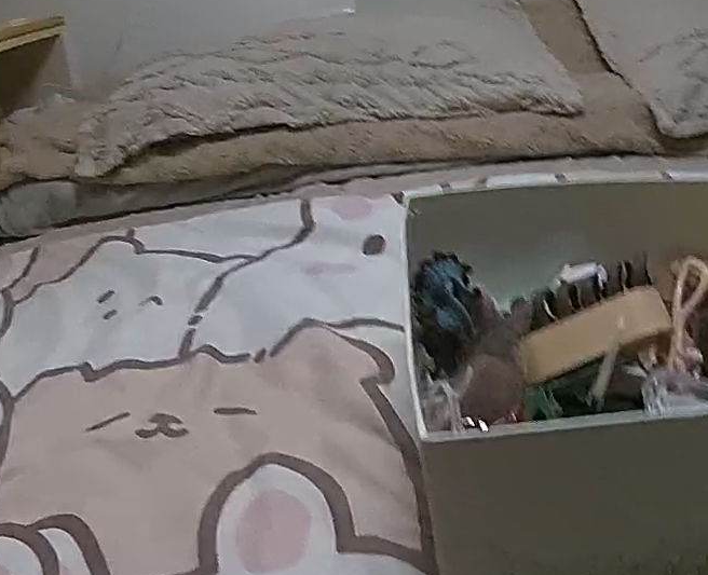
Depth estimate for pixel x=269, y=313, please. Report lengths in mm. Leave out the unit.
546

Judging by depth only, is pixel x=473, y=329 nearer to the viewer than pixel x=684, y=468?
Nope.

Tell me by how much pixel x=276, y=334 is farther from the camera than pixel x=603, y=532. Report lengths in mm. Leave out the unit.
302

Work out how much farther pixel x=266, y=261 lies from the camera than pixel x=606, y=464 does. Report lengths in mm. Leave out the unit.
437

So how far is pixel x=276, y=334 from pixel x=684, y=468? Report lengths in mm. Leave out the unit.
360

